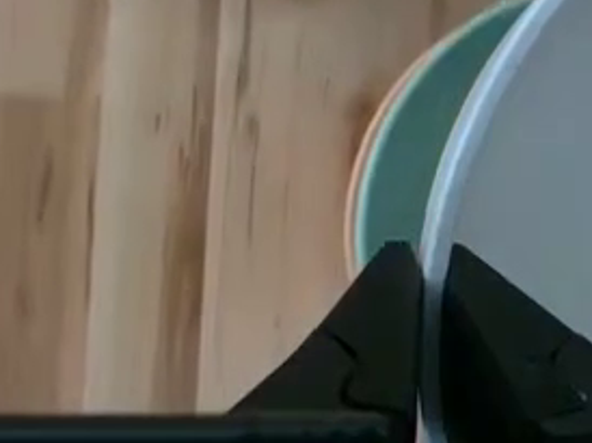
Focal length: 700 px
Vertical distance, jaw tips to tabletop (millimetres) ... 184
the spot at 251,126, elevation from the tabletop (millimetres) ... 0
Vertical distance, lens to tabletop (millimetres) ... 291
